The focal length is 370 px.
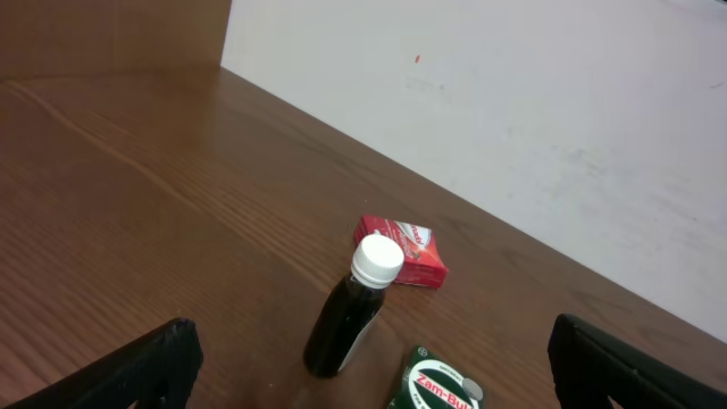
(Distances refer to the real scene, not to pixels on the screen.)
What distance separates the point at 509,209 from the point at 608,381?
22.34 inches

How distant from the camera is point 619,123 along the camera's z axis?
1.653 ft

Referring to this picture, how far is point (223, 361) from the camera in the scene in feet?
0.82

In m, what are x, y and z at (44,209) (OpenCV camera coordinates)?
(-0.261, 0.003, 0.296)

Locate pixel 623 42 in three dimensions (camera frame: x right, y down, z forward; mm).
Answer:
(332, -211, 472)

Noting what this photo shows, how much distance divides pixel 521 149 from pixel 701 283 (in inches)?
12.77

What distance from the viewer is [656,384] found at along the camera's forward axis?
61 millimetres

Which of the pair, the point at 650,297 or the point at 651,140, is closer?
the point at 651,140

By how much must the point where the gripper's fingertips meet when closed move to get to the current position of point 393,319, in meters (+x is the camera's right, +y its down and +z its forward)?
(0.026, 0.072, 0.246)

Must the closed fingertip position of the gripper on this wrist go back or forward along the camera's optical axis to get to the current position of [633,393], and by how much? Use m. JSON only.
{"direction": "back", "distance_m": 0.029}

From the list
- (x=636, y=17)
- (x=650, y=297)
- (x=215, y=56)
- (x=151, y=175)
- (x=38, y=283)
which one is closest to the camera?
(x=38, y=283)

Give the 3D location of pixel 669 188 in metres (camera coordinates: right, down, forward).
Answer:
(0.423, -0.024, 0.509)

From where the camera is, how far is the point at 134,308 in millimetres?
257

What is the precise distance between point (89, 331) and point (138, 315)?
0.092 ft

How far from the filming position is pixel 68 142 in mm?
374

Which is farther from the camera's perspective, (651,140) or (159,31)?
(159,31)

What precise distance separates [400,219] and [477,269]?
0.12 meters

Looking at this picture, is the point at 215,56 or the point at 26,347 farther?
the point at 215,56

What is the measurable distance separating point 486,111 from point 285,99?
36.6cm

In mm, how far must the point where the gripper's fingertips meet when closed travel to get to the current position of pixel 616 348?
56

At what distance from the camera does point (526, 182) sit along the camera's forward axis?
0.58 m

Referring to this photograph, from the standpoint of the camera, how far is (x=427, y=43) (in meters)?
0.56

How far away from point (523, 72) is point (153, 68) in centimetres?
57.6

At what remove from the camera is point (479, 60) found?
1.786ft

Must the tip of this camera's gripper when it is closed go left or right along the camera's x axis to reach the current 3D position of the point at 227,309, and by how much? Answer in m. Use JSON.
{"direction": "left", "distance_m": 0.106}

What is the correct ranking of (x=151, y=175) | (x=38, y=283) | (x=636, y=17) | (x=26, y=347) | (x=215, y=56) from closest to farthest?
(x=26, y=347), (x=38, y=283), (x=151, y=175), (x=636, y=17), (x=215, y=56)

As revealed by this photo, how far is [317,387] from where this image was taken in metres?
0.26
